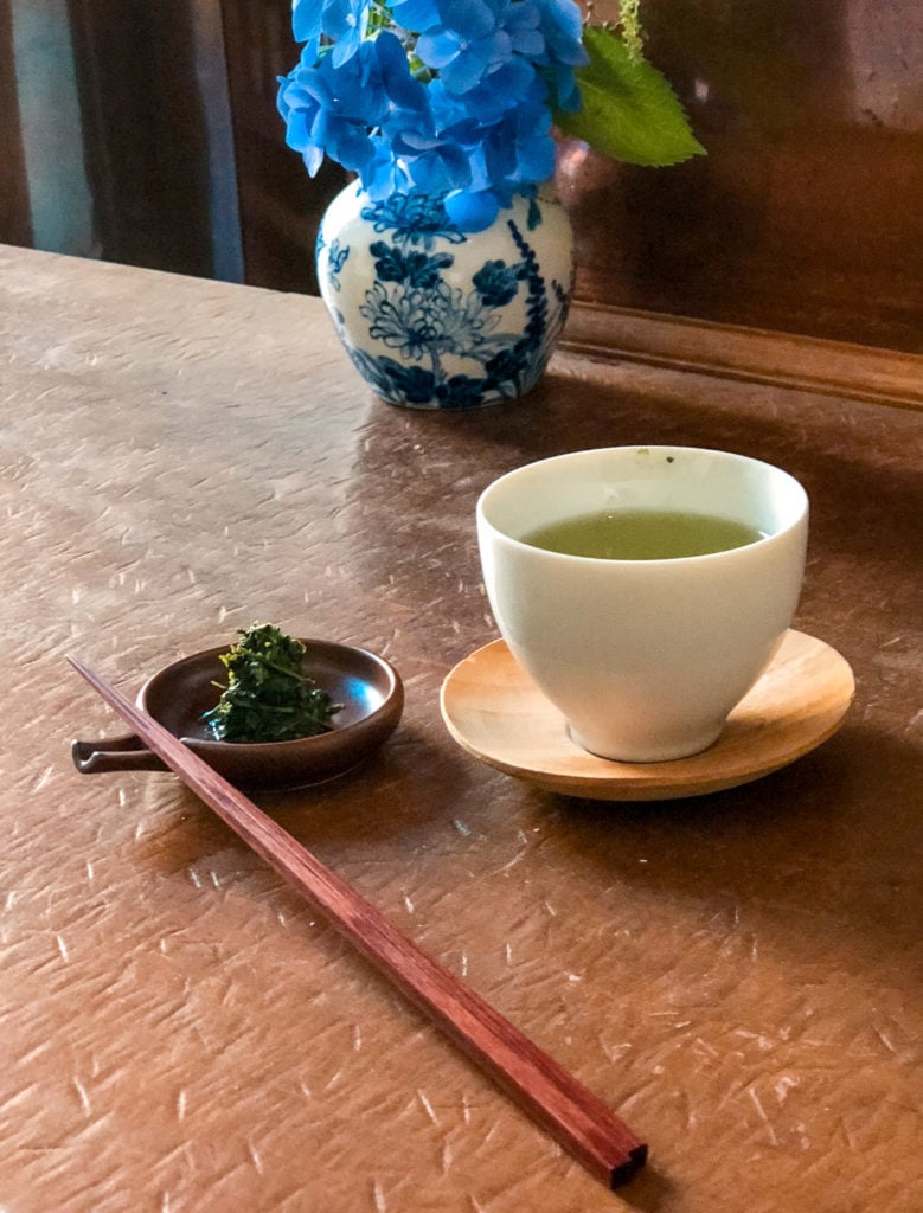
What's the distance between the wooden chopstick @ (408, 968) and the wooden saucer @ (568, 769), in millimetres? Roughly is fine. Digits only.
Answer: 95
What's the depth of the white ceramic vase @ (446, 295) in this frame, in millimetres? Roughly is fine. Digits only.
Answer: 962
depth check: the dark wooden dish @ (262, 759) beyond the wooden chopstick @ (408, 968)? Yes or no?
Answer: yes
Need depth of the white teacup @ (643, 611) from the camera. (in millimetres) Roughly is fine. Digits only.
Answer: 592
